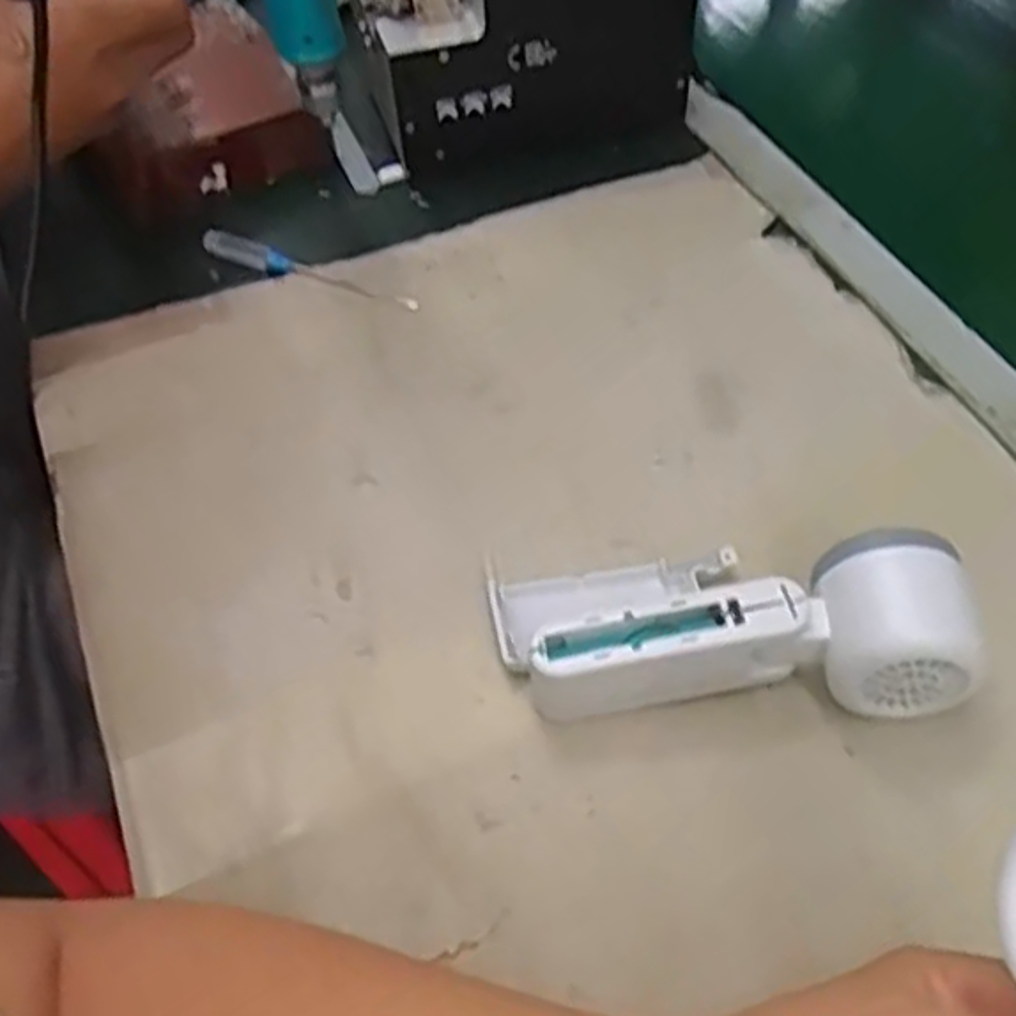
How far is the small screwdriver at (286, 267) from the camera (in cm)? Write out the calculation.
Edge pixels: (203, 236), (415, 313)
Actual size across the line of sight ≈ 12.1 cm
Apparent size = √((415 - 203)² + (313 - 236)²) = 226 px
Focal length ≈ 1050 px
Distance from the camera = focal length × actual size / apparent size = 1050 × 12.1 / 226 = 56.2 cm
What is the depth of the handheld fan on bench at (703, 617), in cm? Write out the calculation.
Edge pixels: (508, 671), (979, 613)
Actual size across the line of sight ≈ 18.2 cm
Apparent size = √((979 - 508)² + (671 - 613)²) = 475 px
Distance from the camera = focal length × actual size / apparent size = 1050 × 18.2 / 475 = 40.2 cm
